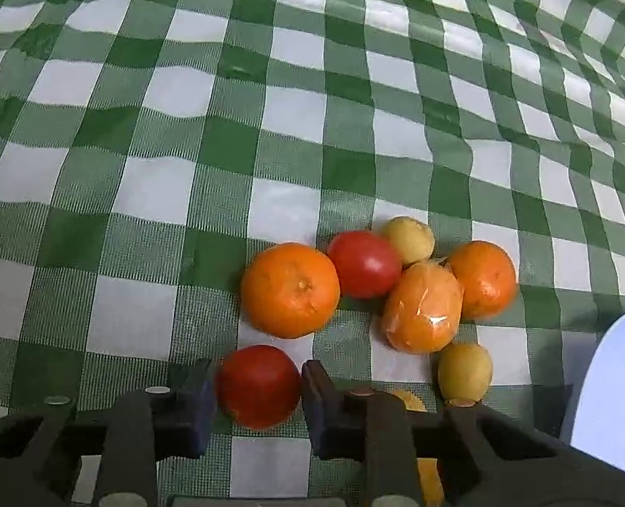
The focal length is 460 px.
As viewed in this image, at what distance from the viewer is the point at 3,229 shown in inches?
6.34

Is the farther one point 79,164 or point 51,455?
point 79,164

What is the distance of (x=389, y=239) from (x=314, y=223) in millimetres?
35

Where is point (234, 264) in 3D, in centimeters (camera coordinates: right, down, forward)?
(-3.3, 0.5, 19.2)

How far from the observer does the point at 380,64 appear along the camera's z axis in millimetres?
271

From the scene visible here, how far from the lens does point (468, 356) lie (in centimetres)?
19.4

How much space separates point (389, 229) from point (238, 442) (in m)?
0.113

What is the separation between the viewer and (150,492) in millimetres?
60

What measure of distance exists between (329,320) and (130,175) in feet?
0.354

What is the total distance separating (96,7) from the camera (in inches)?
8.90

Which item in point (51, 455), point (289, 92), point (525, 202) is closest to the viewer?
point (51, 455)

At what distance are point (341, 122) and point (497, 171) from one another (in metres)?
0.102

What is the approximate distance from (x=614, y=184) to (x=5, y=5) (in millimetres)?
448

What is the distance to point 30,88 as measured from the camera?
190 millimetres

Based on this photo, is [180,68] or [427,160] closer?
[180,68]

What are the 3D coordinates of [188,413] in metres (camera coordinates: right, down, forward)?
(-0.028, 0.036, 0.098)

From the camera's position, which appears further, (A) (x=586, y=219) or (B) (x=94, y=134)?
(A) (x=586, y=219)

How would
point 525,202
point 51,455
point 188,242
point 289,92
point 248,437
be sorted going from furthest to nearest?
point 525,202, point 289,92, point 188,242, point 248,437, point 51,455

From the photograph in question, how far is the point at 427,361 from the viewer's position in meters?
0.208

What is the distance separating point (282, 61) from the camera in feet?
0.807

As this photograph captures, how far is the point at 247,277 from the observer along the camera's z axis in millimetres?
174

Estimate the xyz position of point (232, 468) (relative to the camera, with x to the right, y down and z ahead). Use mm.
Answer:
(-29, 81, 159)

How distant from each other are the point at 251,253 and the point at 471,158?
5.72 inches
